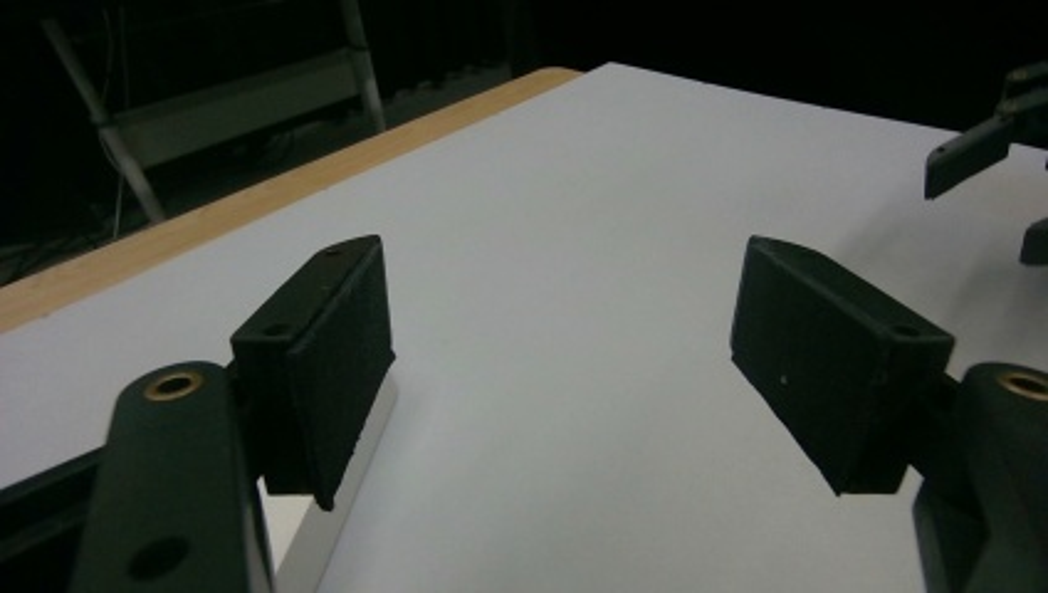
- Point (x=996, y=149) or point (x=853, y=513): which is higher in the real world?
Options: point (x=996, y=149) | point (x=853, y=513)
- point (x=996, y=149)
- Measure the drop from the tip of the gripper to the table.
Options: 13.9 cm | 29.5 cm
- 13.9 cm
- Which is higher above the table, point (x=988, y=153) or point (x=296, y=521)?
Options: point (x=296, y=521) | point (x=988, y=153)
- point (x=988, y=153)
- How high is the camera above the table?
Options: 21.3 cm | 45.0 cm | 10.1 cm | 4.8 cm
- 21.3 cm
